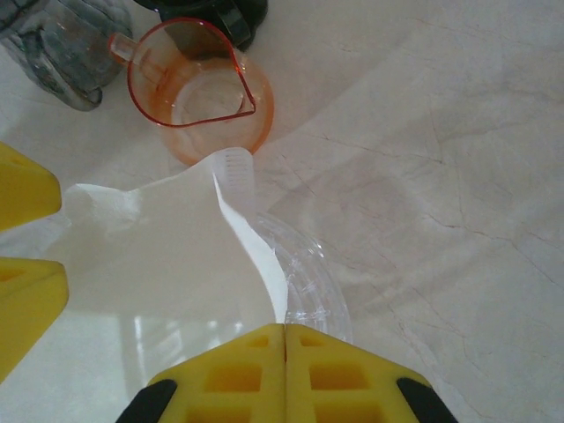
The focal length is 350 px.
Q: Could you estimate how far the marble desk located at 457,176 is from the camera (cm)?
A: 28.4
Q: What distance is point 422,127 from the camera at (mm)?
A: 290
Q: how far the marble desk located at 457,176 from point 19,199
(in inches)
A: 11.5
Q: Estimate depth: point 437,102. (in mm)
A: 290
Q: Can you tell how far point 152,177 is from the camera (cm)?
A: 31.4
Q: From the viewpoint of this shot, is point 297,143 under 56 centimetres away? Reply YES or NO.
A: YES.
